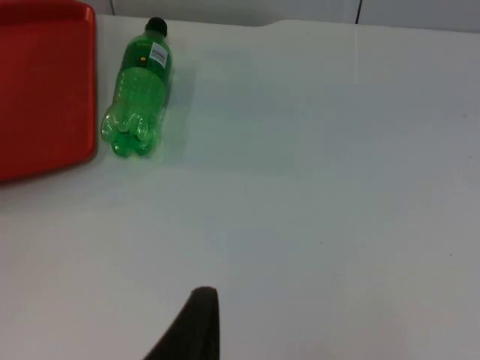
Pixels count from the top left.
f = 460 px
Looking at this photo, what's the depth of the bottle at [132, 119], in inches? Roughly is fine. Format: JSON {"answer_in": 19}
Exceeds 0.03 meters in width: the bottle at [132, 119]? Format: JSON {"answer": true}
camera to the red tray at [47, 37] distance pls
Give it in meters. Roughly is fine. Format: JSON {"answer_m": 0.68}
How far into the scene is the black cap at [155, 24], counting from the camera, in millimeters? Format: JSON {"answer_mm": 631}
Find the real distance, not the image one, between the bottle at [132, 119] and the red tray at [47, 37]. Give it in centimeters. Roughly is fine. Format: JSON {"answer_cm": 30}
